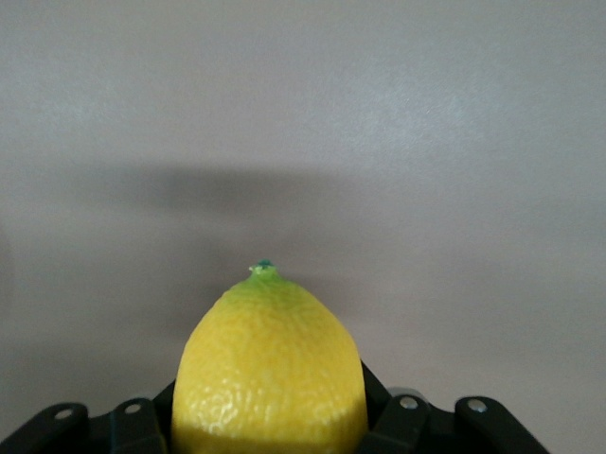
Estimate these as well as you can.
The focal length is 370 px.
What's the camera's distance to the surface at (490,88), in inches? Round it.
Approx. 10 in.
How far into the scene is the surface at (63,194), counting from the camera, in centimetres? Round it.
Approx. 28 cm.
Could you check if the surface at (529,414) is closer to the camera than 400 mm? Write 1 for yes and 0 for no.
1
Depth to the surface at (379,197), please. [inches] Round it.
Approx. 10 in.
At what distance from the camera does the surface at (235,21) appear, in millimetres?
Approx. 244 mm.
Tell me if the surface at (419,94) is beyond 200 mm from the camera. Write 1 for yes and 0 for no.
1
